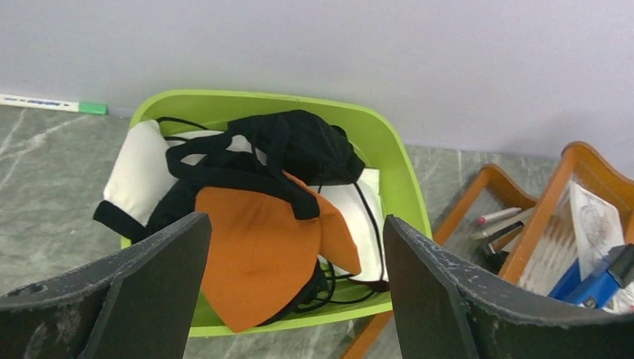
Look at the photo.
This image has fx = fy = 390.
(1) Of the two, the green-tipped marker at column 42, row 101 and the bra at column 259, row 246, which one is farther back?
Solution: the green-tipped marker
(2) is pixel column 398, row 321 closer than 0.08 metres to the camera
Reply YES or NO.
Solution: NO
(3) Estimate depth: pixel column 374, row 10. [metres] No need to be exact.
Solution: approx. 0.42 metres
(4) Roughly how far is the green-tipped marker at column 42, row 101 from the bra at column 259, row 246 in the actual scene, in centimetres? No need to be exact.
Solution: approx. 33 centimetres
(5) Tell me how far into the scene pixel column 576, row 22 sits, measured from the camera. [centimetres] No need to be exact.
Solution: approx. 47 centimetres
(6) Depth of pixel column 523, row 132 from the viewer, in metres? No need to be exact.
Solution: approx. 0.71 metres
